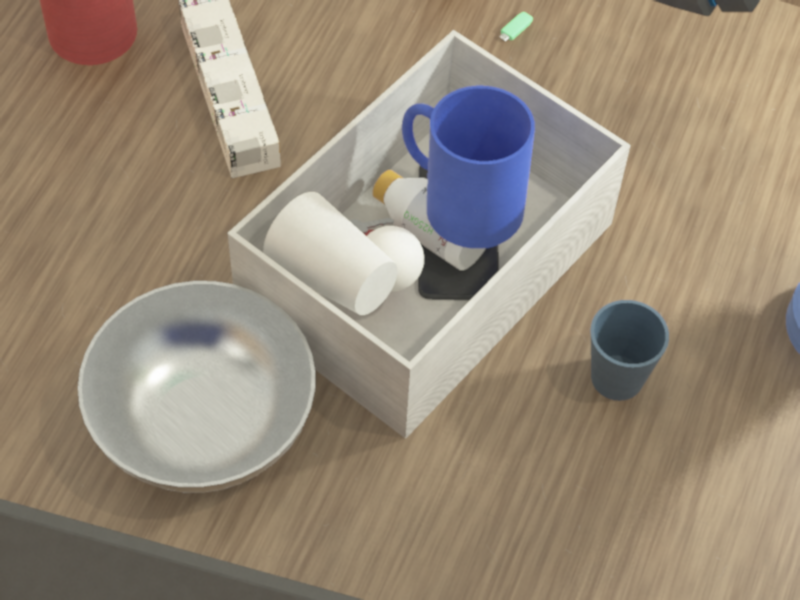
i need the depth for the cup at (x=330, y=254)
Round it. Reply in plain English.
1.4 meters.
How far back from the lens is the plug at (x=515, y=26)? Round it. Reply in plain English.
That's 1.7 meters.
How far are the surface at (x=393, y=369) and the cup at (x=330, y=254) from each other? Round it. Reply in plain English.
I'd say 0.1 meters.
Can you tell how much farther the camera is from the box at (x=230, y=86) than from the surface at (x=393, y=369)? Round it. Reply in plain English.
Approximately 0.2 meters.
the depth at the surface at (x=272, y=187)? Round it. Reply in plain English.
Depth: 1.6 meters.
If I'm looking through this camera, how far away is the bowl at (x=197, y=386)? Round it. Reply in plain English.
Around 1.4 meters.
